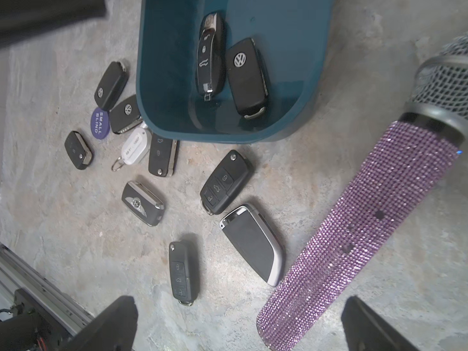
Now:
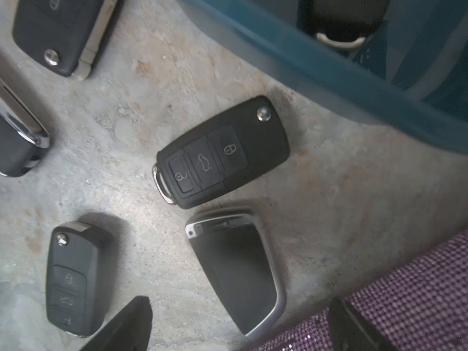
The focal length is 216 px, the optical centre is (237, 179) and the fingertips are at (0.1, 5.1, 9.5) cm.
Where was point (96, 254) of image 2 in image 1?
[186, 250]
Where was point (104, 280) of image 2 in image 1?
[192, 265]
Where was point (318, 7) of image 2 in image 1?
[239, 107]
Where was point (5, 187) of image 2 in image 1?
[152, 234]
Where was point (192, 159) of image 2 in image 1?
[212, 188]
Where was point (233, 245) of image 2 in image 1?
[242, 225]
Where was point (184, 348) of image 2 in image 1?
[243, 308]
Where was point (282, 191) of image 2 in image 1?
[262, 190]
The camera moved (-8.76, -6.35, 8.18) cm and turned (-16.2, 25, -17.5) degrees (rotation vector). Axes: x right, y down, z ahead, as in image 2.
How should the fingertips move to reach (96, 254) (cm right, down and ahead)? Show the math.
Match in image 1: (186, 250)
Lens distortion: small
Corrected for the turn = (186, 250) rotated by (16.2, -25, 17.5) degrees = (58, 157)
Disparity in y = 157 - 254 = -97 px
Pixels from centre = 157 - 179 = -22 px
Depth = (focal length · move down - pixels from centre · move ahead) / disparity = (216 · (-6.35) - (-22) · 8.18) / (-97) = (-1371.6 - (-179.96)) / (-97) = -1191.64 / (-97) = 12.3 cm
Right of the camera ≈ -8.1 cm
Down from the camera ≈ 4.0 cm
From the fingertips = (right, down, depth) - fingertips = (-8.1, 4.0, 12.3) - (0.1, 5.1, 9.5) = (-8.2, -1.1, 2.8) cm
Between the fingers? no
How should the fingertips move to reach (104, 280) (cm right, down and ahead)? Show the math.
Match in image 1: (192, 265)
Lens distortion: small
Corrected for the turn = (192, 265) rotated by (16.2, -25, 17.5) degrees = (64, 176)
Disparity in y = 176 - 280 = -104 px
Pixels from centre = 176 - 179 = -3 px
Depth = (focal length · move down - pixels from centre · move ahead) / disparity = (216 · (-6.35) - (-3) · 8.18) / (-104) = (-1371.6 - (-24.54)) / (-104) = -1347.06 / (-104) = 13.0 cm
Right of the camera ≈ -8.1 cm
Down from the camera ≈ 5.7 cm
From the fingertips = (right, down, depth) - fingertips = (-8.1, 5.7, 13.0) - (0.1, 5.1, 9.5) = (-8.2, 0.6, 3.5) cm
Between the fingers? no
